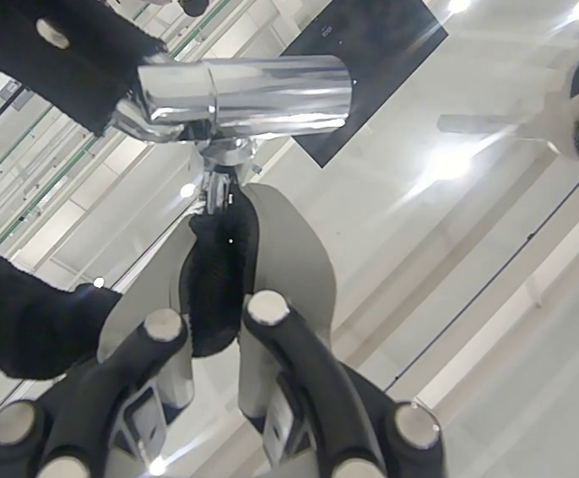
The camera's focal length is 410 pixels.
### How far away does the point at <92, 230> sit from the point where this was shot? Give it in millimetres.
5392 millimetres

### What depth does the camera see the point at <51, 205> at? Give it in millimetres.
4972 millimetres

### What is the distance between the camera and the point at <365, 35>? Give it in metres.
3.223 metres

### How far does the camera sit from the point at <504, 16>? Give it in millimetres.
4147 millimetres

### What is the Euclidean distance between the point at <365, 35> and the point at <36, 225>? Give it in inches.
178.8 inches

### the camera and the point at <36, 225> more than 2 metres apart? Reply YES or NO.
YES

